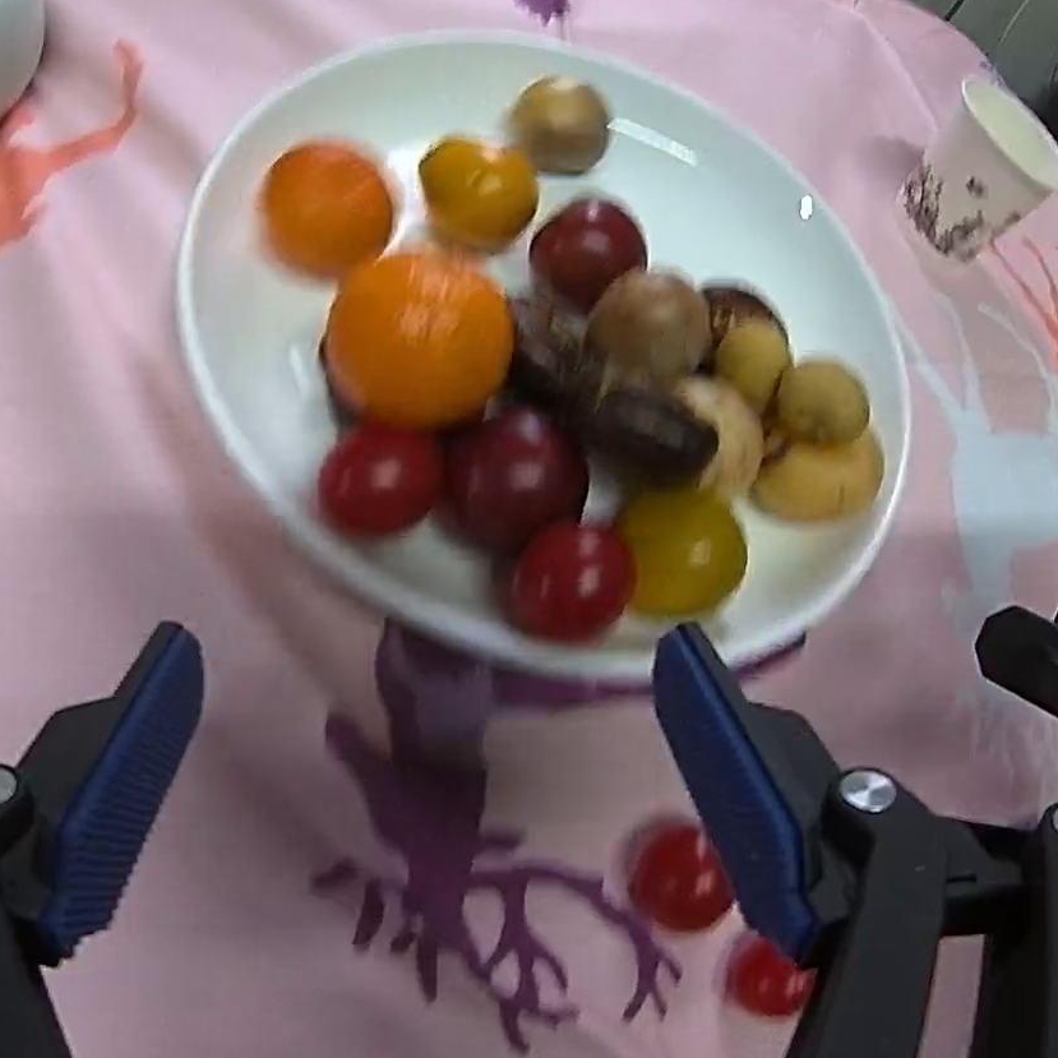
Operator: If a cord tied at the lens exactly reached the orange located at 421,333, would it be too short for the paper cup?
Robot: yes
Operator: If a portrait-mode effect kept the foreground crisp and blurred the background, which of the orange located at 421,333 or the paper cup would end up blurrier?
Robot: the paper cup
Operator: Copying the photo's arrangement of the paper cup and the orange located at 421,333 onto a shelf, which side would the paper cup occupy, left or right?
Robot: right
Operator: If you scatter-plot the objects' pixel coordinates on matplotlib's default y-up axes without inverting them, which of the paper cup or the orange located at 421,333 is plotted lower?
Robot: the paper cup
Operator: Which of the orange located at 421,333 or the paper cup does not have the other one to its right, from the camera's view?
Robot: the paper cup
